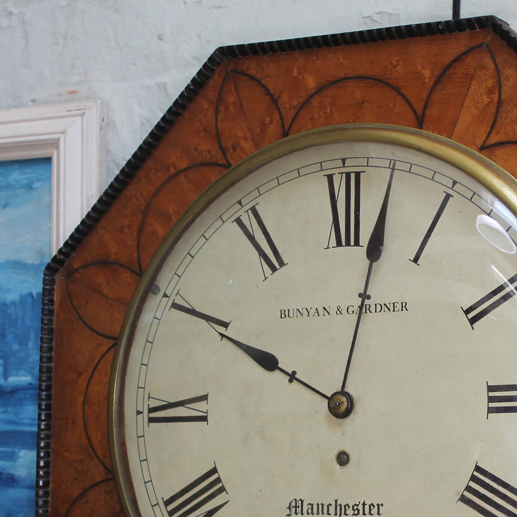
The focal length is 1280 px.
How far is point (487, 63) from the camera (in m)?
0.77
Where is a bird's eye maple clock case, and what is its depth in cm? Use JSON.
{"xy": [381, 410], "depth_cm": 76.8}
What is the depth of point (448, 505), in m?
0.75
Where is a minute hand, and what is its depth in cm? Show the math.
Location: (371, 259)
Opposite edges: (342, 392), (394, 162)
Size in the image = √((394 − 342)² + (392 − 162)²) = 236 px
True size ≈ 14.3 cm
Depth = focal length × true size ÷ size in the image = 1280 × 14.3 ÷ 236 = 77.6 cm
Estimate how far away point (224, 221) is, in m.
0.81
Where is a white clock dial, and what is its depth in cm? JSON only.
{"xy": [356, 413], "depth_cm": 77.4}
